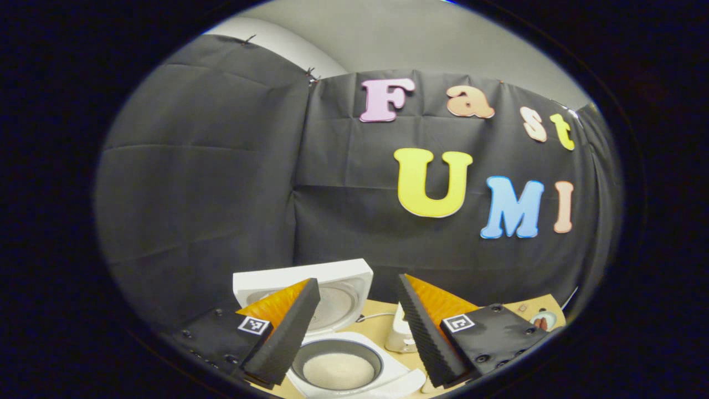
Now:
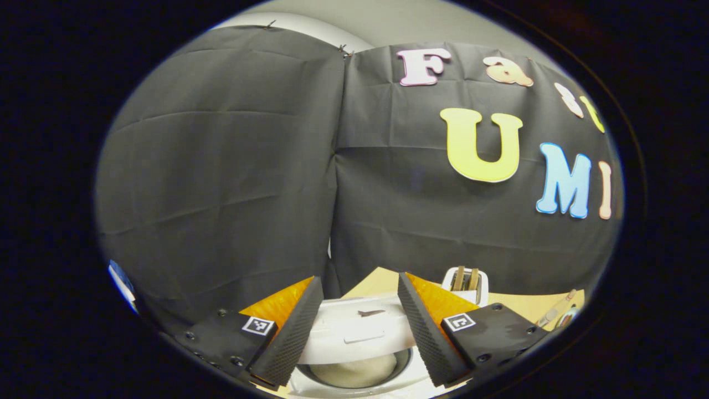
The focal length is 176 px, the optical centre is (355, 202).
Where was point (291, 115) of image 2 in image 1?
[257, 149]
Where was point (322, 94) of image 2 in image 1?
[280, 131]
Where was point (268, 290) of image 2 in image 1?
hidden
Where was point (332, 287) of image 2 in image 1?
hidden
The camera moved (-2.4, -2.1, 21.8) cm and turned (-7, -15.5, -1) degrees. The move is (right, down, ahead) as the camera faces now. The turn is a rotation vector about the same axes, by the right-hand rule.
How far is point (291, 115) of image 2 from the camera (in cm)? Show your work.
In image 1: (257, 149)
Lens distortion: too large to triangulate
Depth by eye ~ 53.7 cm
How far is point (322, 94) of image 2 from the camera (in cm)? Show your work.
In image 1: (280, 131)
Lens distortion: too large to triangulate
Depth by eye ~ 59.5 cm
